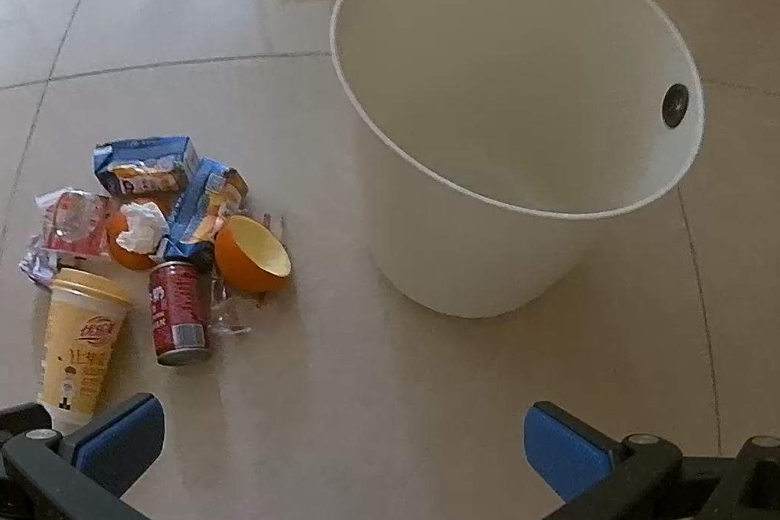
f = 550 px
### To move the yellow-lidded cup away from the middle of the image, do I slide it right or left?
left

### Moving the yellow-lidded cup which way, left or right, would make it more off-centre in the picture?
left

